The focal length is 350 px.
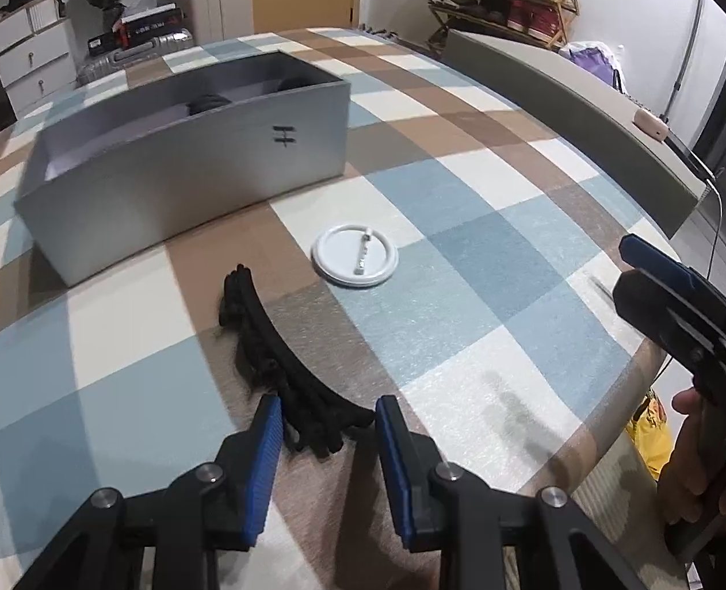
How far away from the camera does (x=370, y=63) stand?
15.02 inches

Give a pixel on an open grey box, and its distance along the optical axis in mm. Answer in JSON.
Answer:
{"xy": [190, 156], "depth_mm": 145}

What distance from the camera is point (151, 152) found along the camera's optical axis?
0.427 feet

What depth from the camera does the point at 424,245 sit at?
0.19m

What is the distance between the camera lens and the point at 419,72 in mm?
381

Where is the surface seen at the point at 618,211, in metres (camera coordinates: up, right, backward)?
(0.080, 0.236, -0.257)

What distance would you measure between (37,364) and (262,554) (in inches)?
5.55

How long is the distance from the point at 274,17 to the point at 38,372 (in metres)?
2.35

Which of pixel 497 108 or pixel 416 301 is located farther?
pixel 497 108

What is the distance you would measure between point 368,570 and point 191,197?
18.4 centimetres

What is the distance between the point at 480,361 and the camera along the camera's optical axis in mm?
150

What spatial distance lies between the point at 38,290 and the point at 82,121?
0.11 metres

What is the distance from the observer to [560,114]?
35.0 centimetres

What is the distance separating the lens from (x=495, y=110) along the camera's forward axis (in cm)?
33.4

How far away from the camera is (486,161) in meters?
0.26

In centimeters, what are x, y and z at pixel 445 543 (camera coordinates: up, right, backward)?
(-5.3, 1.9, -6.1)

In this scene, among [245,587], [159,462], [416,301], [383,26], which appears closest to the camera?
[245,587]

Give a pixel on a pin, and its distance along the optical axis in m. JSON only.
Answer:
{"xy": [355, 255], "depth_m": 0.174}

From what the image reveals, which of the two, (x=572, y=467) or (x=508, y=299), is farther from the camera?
(x=508, y=299)
